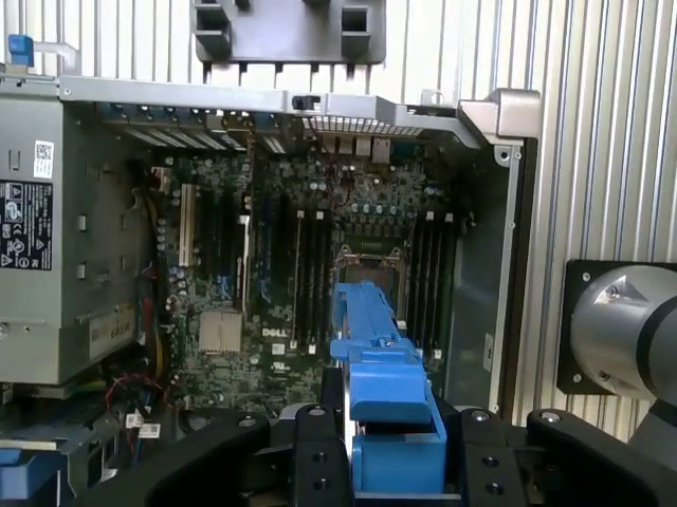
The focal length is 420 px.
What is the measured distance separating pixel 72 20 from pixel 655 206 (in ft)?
2.286

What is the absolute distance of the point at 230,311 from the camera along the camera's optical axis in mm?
460

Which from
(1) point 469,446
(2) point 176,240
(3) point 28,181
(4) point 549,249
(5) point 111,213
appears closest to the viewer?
(1) point 469,446

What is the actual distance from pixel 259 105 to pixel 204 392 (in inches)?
12.89

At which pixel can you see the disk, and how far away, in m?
(386,401), 0.110 m

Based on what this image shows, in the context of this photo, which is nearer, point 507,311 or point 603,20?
point 507,311

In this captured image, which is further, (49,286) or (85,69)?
(85,69)

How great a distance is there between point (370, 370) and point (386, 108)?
0.237 metres

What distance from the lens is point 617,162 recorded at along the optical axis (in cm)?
48.4

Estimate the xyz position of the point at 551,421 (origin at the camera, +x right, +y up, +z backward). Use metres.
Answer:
(0.056, -0.043, -0.110)

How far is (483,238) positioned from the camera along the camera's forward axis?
1.212ft

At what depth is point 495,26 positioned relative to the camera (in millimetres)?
472

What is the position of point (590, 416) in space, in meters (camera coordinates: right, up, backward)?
(0.309, -0.192, -0.506)

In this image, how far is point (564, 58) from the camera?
47.4 centimetres

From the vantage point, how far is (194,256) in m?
0.453

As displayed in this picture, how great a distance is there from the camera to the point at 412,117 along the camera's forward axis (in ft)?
1.035

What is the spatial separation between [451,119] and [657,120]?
1.094 ft

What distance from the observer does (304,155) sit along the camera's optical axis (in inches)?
17.64
